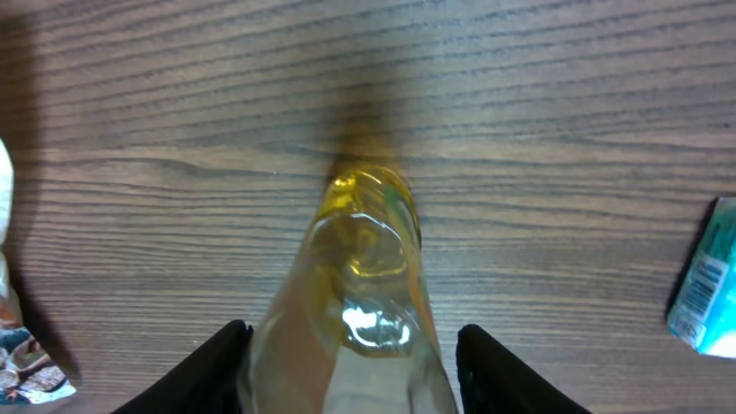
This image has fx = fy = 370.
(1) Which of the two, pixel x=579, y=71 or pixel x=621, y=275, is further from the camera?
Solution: pixel x=621, y=275
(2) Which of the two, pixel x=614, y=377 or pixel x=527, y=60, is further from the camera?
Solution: pixel x=614, y=377
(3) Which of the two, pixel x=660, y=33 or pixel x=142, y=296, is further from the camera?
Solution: pixel x=142, y=296
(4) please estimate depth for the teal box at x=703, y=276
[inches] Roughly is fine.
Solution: 7
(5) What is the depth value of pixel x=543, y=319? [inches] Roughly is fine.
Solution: 8
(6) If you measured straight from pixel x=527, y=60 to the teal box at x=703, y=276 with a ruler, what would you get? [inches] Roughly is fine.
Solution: 5
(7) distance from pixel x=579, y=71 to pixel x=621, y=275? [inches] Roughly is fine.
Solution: 4
